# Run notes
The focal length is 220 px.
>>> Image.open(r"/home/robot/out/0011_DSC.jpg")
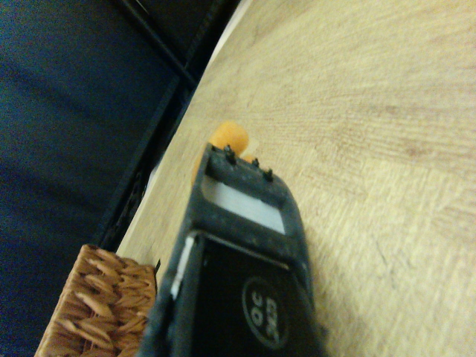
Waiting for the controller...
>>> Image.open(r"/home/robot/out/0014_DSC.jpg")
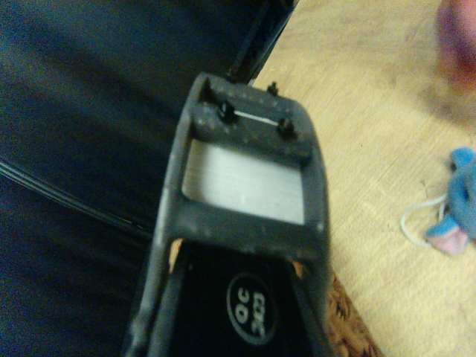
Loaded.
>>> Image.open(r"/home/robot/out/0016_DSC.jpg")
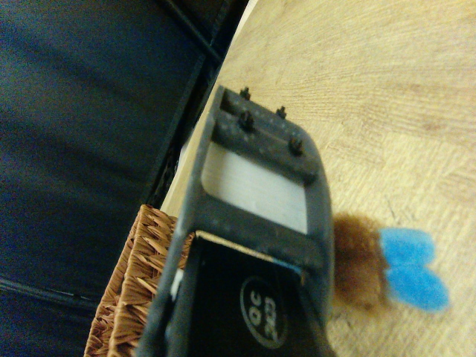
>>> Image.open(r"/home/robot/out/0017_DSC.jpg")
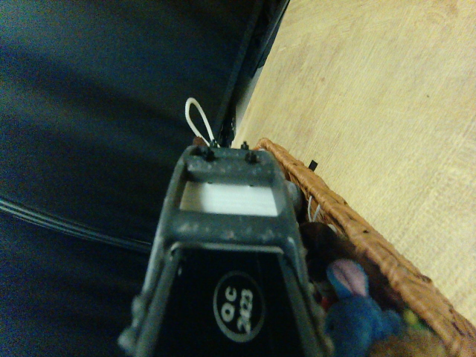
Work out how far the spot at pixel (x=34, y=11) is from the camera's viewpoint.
48.0 centimeters
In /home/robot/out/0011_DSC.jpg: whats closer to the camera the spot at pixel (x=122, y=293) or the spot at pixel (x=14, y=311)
the spot at pixel (x=122, y=293)
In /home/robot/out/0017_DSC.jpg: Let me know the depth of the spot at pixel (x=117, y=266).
61.8 centimeters
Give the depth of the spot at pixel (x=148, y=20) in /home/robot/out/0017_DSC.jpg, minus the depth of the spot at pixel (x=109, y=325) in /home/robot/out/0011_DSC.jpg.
37.9 centimeters
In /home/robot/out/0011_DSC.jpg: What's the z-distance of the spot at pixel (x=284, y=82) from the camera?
20.9 centimeters
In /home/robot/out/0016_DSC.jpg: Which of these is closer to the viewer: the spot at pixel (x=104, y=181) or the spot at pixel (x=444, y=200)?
the spot at pixel (x=444, y=200)
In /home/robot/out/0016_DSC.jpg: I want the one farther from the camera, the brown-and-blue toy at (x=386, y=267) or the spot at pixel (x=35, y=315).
the spot at pixel (x=35, y=315)
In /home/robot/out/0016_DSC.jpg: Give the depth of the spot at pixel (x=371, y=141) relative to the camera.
11.8 centimeters
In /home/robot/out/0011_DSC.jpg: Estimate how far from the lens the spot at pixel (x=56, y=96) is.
55.9 centimeters
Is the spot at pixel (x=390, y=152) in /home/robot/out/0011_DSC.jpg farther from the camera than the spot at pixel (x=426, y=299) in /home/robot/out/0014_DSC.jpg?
no
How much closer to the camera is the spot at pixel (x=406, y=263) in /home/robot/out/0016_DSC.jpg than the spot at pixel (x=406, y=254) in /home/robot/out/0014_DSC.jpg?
6.4 centimeters
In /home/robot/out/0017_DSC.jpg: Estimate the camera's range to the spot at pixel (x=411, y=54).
18.5 centimeters
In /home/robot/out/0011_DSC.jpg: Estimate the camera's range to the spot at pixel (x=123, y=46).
62.1 centimeters
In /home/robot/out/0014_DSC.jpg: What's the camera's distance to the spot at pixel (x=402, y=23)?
24.4 centimeters
